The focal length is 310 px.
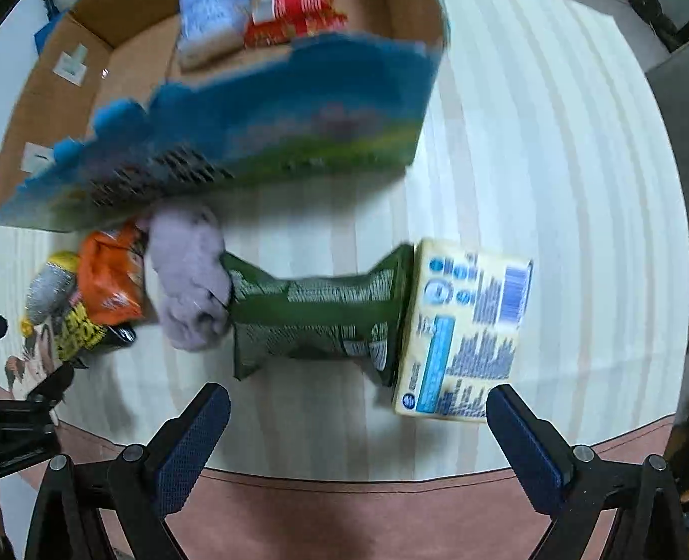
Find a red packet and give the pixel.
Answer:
(299, 7)

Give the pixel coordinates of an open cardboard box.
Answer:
[48, 93]

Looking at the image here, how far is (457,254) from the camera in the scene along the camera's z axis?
0.145 m

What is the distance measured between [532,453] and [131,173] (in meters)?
0.221

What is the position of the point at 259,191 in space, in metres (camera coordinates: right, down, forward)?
(-0.058, -0.061, 0.200)

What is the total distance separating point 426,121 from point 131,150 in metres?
0.181

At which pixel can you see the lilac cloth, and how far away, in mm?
(189, 278), 166 mm

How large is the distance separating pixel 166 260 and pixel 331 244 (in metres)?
0.105

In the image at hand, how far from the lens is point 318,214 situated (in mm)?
196

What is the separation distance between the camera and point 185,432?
0.071 metres

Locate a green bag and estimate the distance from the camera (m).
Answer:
(309, 314), 0.154 m

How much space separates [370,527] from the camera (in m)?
0.191

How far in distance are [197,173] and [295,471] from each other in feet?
0.707

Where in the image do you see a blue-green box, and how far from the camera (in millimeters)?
[259, 128], 126 millimeters

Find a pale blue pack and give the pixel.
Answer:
(214, 12)

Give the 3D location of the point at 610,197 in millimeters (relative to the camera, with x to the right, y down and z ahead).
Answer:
(209, -70, 171)

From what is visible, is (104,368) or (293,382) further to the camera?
(104,368)

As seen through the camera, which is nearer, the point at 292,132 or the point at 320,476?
the point at 292,132

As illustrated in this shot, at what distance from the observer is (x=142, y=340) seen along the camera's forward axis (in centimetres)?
21.2

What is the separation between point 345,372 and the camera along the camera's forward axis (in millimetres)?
193

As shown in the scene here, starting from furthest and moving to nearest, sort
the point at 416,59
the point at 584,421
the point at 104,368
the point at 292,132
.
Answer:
the point at 104,368
the point at 584,421
the point at 292,132
the point at 416,59

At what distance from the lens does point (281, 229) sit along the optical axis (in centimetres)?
19.9

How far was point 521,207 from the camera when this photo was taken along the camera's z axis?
0.181 metres
